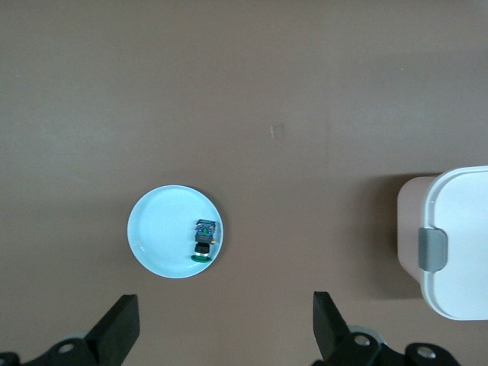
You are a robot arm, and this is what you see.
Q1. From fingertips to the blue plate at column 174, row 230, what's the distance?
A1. 0.444 m

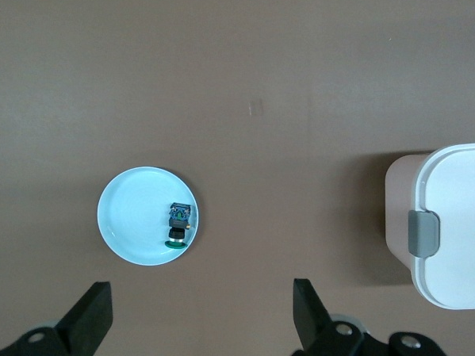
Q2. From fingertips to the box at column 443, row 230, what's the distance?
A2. 0.399 m

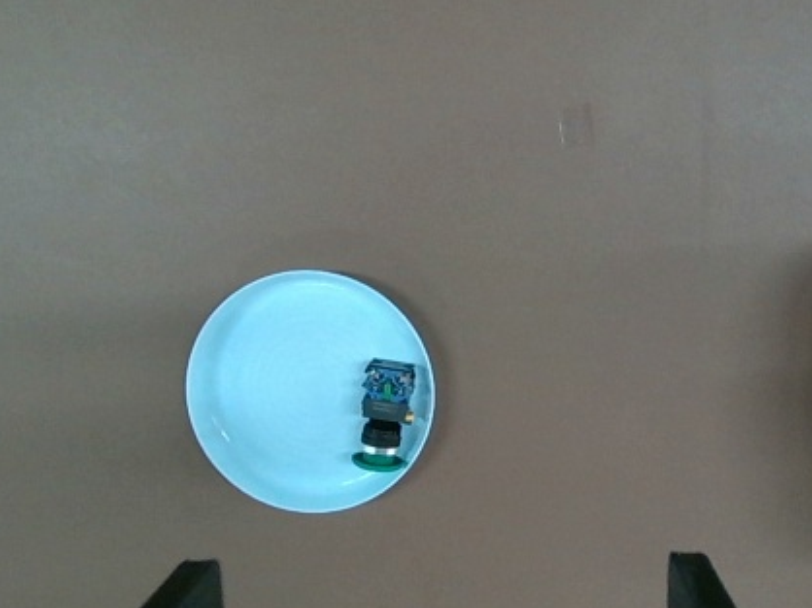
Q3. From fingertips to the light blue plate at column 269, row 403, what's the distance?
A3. 0.443 m

